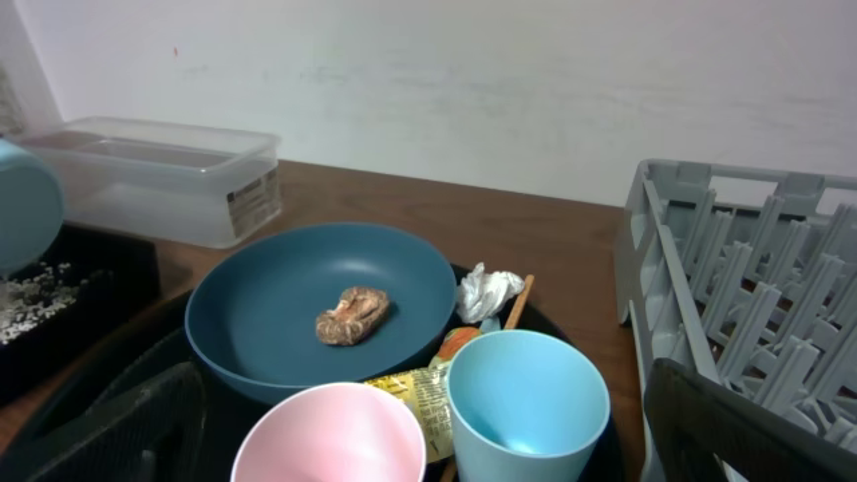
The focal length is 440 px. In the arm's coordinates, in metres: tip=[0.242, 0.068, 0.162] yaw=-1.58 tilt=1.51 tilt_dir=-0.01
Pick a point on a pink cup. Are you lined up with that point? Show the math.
Pink cup: at (340, 434)
Where the gripper would land if lowered vertically: below the picture
Offset right in the picture ≈ -0.044 m
Offset up in the picture ≈ 0.076 m
Picture right, in the arm's axes = (cos(yaw), sin(yaw)) = (cos(-1.58), sin(-1.58)) = (-0.009, -1.000)
Picture up, in the arm's axes = (-sin(yaw), cos(yaw)) = (1.000, -0.009)
Move = offset right * picture right + offset up * picture up = -0.044 * (-0.009, -1.000) + 0.076 * (1.000, -0.009) = (0.076, 0.043) m
Target = tip + move = (0.242, 0.068) + (0.076, 0.043) = (0.318, 0.111) m
Length of the move = sqrt(0.076^2 + 0.043^2) = 0.087 m
Lined up (within 0.02 m)? 0.087 >= 0.02, so no
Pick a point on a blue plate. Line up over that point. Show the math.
Blue plate: at (260, 299)
Where the gripper would land if lowered vertically: below the picture
Offset right in the picture ≈ -0.148 m
Offset up in the picture ≈ 0.243 m
Picture right, in the arm's axes = (cos(yaw), sin(yaw)) = (cos(-1.58), sin(-1.58)) = (-0.009, -1.000)
Picture up, in the arm's axes = (-sin(yaw), cos(yaw)) = (1.000, -0.009)
Move = offset right * picture right + offset up * picture up = -0.148 * (-0.009, -1.000) + 0.243 * (1.000, -0.009) = (0.244, 0.146) m
Target = tip + move = (0.242, 0.068) + (0.244, 0.146) = (0.486, 0.214) m
Length of the move = sqrt(0.244^2 + 0.146^2) = 0.284 m
Lined up to begin with (within 0.02 m)? 0.284 >= 0.02, so no
